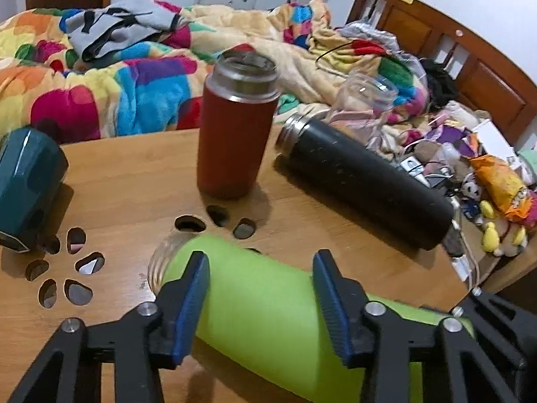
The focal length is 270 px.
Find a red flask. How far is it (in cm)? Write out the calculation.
Position in the image: (233, 130)
Opposite edges: (200, 114), (270, 133)
Apparent span = √((270 - 200)² + (133 - 114)²) = 73 px
True span ≈ 5.8 cm
Depth = focal length × true span / apparent span = 270 × 5.8 / 73 = 21.5 cm
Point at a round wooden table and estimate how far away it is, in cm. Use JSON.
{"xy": [139, 169], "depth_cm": 25.9}
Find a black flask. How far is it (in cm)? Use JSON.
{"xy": [362, 187], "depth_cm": 25.7}
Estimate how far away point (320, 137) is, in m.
0.265
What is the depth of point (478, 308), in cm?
12.8
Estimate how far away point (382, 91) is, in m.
0.274
